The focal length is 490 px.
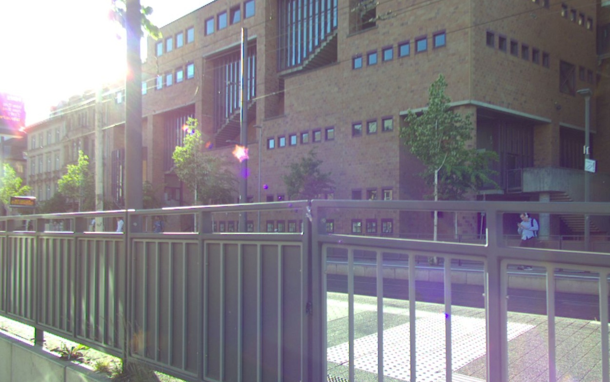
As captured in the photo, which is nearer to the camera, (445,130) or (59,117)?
(445,130)

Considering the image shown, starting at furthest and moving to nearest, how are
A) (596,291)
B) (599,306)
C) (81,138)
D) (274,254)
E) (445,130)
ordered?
1. (81,138)
2. (274,254)
3. (445,130)
4. (596,291)
5. (599,306)

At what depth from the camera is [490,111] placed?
29.4 metres

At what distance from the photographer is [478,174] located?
23994mm

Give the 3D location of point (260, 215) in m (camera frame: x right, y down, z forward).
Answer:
(-3.22, 1.74, 35.10)

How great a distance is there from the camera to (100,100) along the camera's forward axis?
5848mm

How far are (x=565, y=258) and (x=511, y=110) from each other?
62.4 feet

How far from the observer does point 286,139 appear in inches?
1467

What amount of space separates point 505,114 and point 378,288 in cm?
2270

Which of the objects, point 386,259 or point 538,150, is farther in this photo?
point 538,150

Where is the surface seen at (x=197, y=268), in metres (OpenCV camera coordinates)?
(-3.93, 2.75, 17.72)

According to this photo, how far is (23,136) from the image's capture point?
943 centimetres

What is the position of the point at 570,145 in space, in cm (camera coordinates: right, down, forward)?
(1975, -325, 3614)

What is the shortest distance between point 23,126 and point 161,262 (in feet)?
38.6

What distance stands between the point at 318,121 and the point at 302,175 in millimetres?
6362

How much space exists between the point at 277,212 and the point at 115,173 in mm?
23697

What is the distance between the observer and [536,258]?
43.4ft

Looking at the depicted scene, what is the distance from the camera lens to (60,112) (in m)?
67.6

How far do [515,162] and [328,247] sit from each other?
23591mm

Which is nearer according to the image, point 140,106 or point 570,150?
point 140,106

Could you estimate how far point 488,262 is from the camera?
1425 centimetres

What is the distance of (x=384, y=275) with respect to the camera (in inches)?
516

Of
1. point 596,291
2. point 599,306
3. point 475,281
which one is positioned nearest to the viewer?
point 599,306
